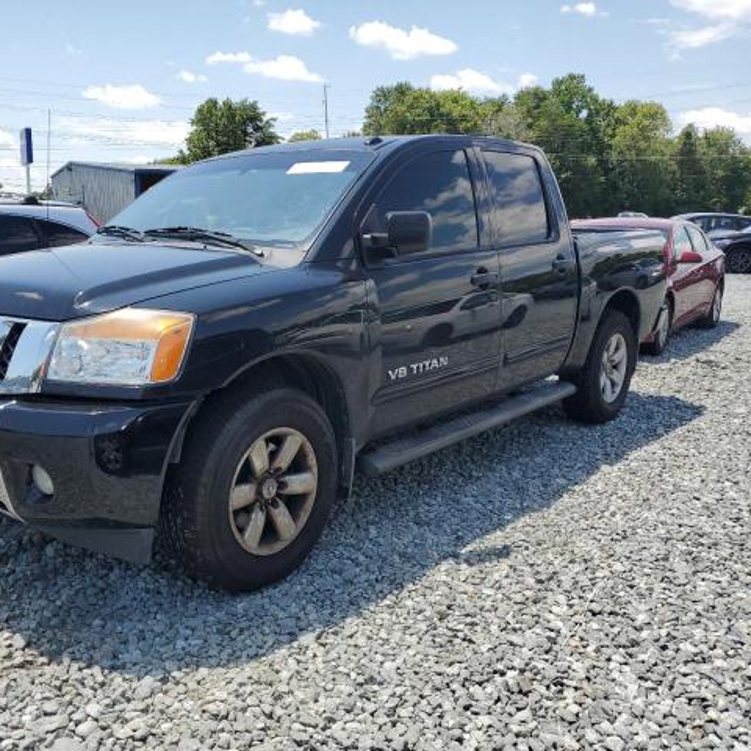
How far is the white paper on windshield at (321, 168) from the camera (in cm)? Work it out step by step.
Edge pixels: (288, 169), (347, 166)
True span ~ 28.8 cm
Apparent span = sqrt((347 - 288)**2 + (169 - 166)**2) = 59 px
Focal length ~ 780 px
Distance from the camera = focal length * true span / apparent span = 780 * 28.8 / 59 = 380.7 cm
